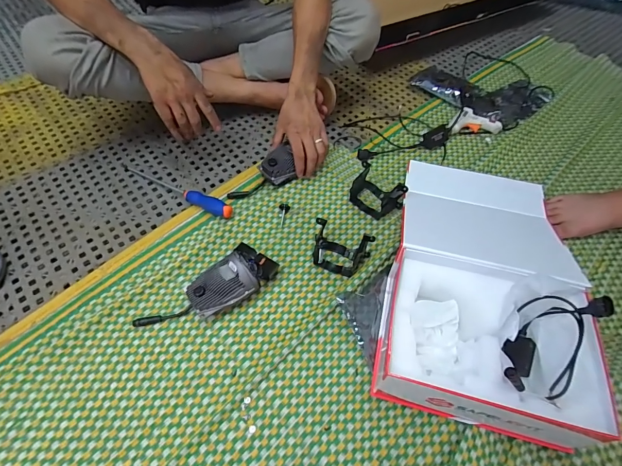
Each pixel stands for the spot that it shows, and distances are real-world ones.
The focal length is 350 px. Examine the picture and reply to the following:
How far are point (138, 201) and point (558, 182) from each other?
0.920m

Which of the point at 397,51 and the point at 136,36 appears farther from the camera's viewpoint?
the point at 397,51

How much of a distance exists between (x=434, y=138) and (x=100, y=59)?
0.714m

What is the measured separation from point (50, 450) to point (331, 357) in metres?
0.414

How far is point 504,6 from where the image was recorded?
3.551 feet

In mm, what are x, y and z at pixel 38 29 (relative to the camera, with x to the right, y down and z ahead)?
(-466, -350, 593)

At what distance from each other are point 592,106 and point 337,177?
0.741m

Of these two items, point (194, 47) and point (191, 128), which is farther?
point (194, 47)

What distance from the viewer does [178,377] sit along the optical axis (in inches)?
21.13

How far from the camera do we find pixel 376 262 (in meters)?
0.634

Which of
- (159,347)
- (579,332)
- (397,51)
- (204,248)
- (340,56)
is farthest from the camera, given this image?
(397,51)

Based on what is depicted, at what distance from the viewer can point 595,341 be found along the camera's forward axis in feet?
1.532

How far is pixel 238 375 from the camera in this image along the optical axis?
0.540 meters

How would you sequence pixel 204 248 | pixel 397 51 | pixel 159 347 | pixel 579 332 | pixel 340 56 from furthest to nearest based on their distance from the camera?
pixel 397 51
pixel 340 56
pixel 204 248
pixel 159 347
pixel 579 332

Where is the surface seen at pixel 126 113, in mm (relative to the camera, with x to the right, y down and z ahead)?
(-471, -306, 886)

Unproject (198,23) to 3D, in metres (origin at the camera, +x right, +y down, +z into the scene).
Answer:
(-0.263, -0.490, 0.809)

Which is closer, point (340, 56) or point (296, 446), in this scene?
point (296, 446)

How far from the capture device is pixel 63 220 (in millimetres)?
698

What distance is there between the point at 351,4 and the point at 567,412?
0.810 m

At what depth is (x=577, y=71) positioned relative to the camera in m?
1.022

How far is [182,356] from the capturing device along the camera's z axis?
554mm

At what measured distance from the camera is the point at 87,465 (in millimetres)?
472

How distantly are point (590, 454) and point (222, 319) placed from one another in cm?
57.0
